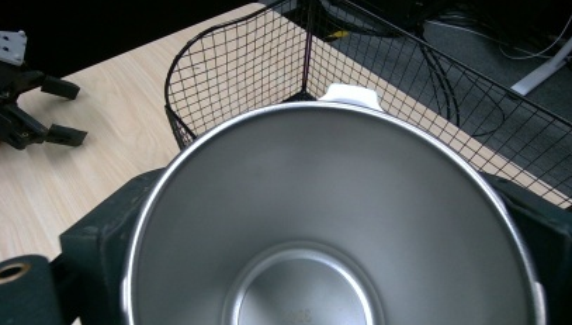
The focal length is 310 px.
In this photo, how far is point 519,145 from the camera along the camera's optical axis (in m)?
1.290

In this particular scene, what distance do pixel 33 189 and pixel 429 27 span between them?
208.0 centimetres

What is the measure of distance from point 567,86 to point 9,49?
2.189 metres

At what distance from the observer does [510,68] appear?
1655 millimetres

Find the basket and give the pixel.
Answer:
(256, 61)

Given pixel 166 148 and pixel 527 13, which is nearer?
pixel 166 148

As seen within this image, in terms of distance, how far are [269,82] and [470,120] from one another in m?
1.236

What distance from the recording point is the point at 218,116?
434mm

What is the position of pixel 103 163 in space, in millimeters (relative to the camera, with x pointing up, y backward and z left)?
(-2, -381, 229)

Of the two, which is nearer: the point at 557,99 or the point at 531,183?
the point at 531,183

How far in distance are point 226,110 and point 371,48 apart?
1348 mm

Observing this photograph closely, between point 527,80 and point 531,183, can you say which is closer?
point 531,183

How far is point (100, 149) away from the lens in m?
0.393

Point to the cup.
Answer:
(333, 224)

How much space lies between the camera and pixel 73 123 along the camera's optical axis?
1.365ft

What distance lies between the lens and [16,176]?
364 millimetres

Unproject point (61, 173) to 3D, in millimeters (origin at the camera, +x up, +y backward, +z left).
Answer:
(-14, -370, 274)

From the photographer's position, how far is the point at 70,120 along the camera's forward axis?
16.50 inches

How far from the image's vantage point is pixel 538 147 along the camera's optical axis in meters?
1.305
